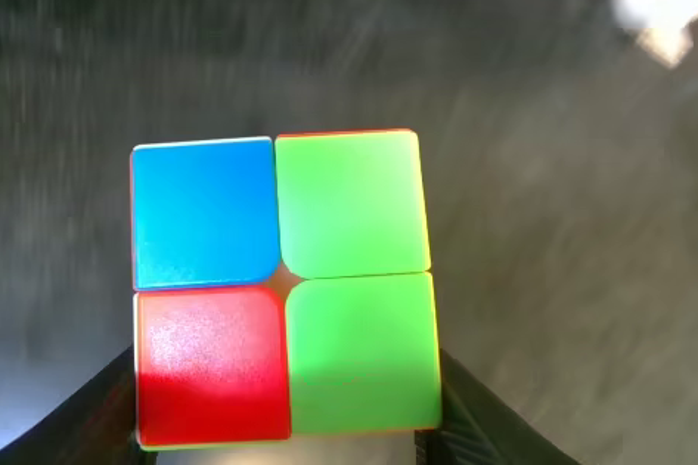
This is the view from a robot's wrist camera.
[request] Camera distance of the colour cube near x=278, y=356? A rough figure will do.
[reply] 8 cm
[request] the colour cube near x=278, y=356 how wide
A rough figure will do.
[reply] 5 cm
